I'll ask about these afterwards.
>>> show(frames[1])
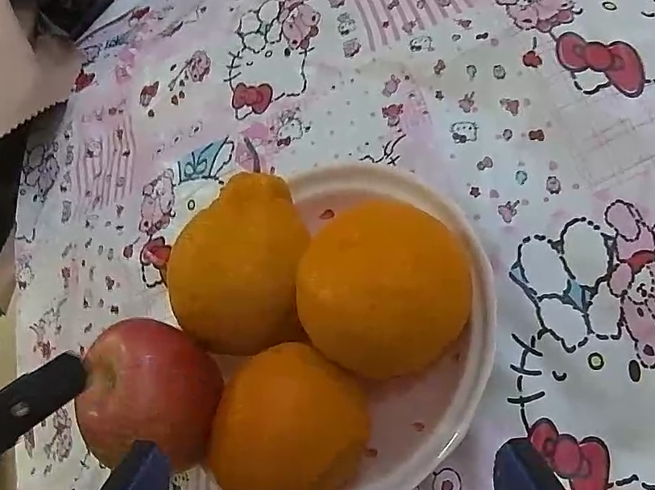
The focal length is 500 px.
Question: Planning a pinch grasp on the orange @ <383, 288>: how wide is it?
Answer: 0.079 m

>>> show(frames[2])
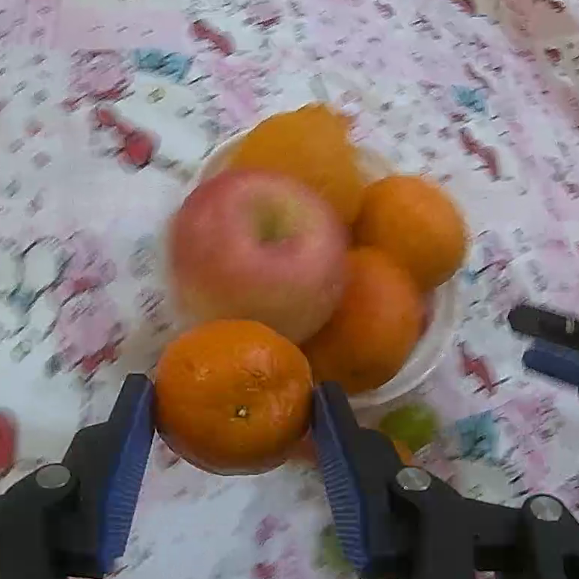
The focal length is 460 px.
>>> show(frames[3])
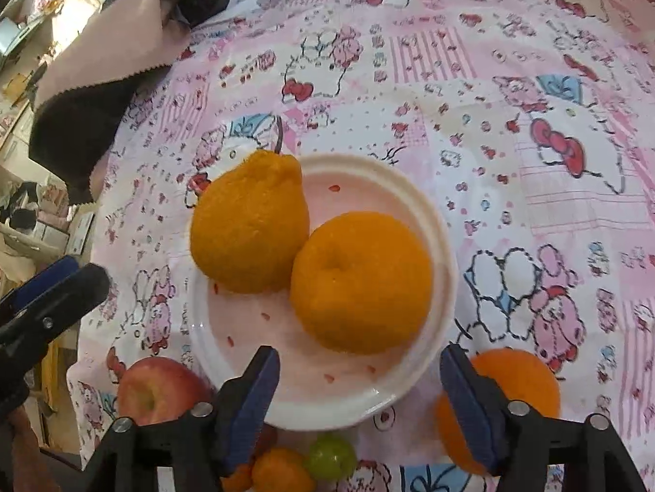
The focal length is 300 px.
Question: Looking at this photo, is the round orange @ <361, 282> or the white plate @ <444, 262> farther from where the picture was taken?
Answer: The white plate

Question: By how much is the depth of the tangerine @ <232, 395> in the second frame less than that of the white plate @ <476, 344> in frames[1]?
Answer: 0.110 m

